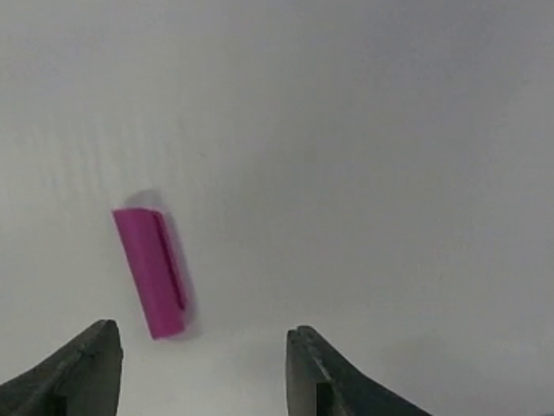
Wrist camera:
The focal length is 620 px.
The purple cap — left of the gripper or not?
Yes
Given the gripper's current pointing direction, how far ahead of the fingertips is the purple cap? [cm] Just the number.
4.6
